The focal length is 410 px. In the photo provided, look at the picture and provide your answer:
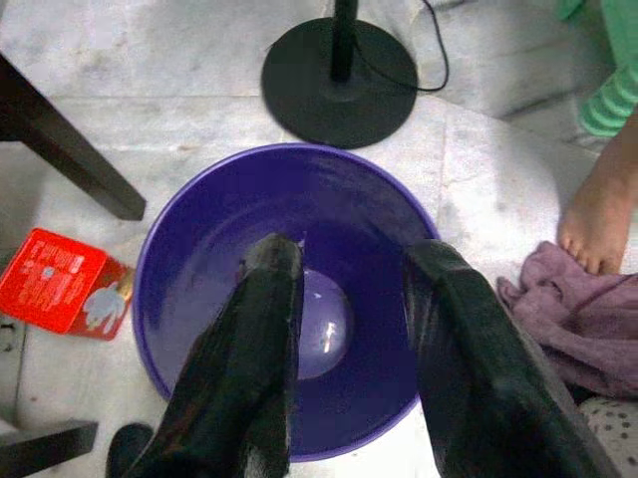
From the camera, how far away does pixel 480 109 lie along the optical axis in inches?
29.08

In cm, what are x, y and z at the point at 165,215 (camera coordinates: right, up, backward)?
(-12.8, 1.8, -33.9)

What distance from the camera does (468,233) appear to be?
0.666m

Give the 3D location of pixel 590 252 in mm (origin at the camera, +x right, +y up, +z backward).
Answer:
(423, -24, -626)

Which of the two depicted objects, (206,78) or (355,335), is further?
(206,78)

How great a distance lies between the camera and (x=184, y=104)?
72.3 centimetres

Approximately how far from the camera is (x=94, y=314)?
0.536 meters

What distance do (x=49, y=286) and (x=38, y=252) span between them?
0.049 metres

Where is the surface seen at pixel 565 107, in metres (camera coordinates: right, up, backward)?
(0.460, 0.243, -0.749)

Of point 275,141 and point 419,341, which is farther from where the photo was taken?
point 275,141

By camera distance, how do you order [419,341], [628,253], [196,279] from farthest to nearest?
[628,253], [196,279], [419,341]

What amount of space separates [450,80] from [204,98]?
17.93 inches

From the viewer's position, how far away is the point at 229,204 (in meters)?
0.411

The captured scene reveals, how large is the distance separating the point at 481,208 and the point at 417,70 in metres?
0.285

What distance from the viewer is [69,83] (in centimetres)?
72.8

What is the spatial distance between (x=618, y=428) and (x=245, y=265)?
418mm

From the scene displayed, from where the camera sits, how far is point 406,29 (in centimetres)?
78.7

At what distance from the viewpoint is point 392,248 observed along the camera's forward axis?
43.4cm

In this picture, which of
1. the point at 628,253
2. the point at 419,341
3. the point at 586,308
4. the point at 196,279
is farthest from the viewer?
the point at 628,253

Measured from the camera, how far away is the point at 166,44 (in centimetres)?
76.0

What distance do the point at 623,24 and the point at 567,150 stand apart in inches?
8.44

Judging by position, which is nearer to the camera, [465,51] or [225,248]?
[225,248]

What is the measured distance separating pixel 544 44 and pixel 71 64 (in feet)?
2.981
